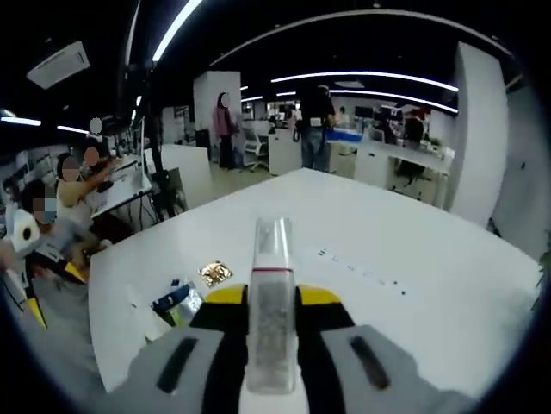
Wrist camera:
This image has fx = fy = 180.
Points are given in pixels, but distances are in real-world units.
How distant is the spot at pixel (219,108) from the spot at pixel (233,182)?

~144.4 cm

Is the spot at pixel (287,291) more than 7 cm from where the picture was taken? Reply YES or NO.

YES

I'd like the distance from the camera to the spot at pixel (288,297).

~9.6 cm

